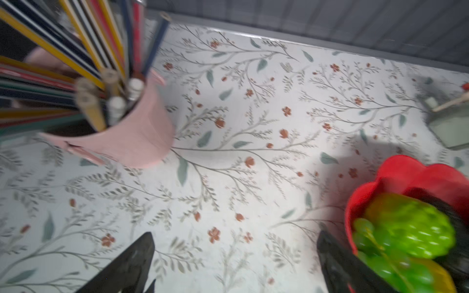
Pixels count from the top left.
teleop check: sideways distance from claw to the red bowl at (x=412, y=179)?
26.6 centimetres to the right
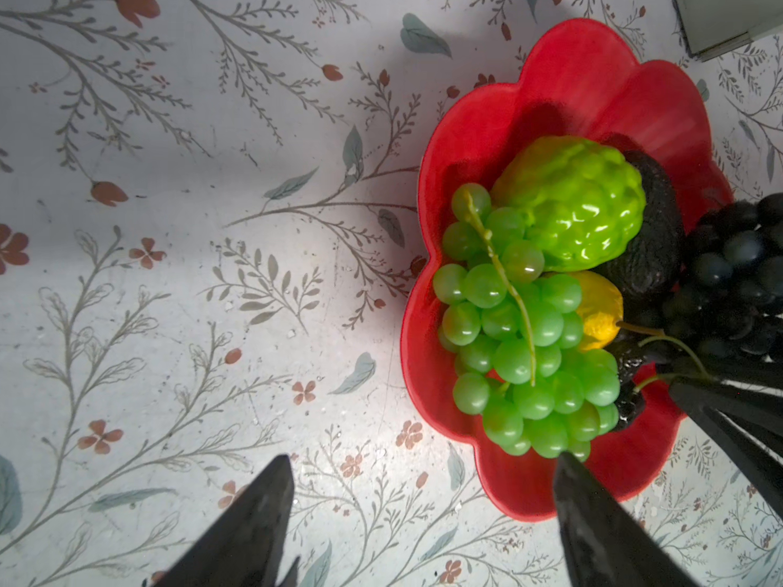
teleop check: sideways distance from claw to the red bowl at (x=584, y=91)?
9.9 centimetres to the right
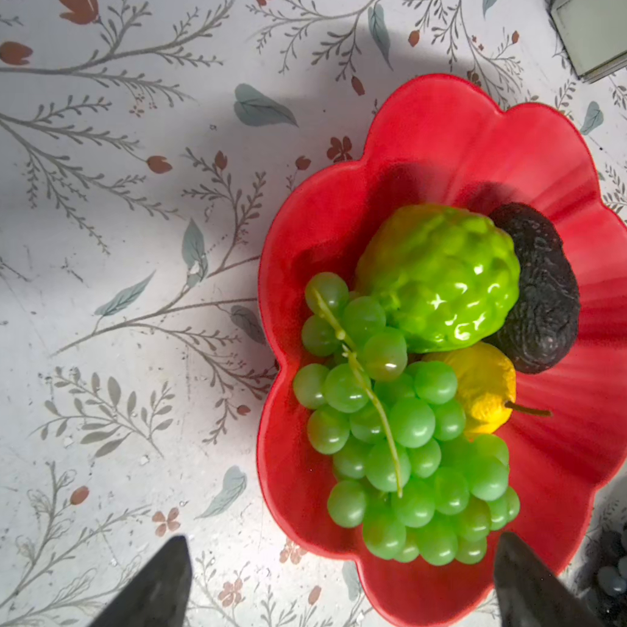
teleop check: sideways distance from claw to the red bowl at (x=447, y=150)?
6.0 centimetres to the right
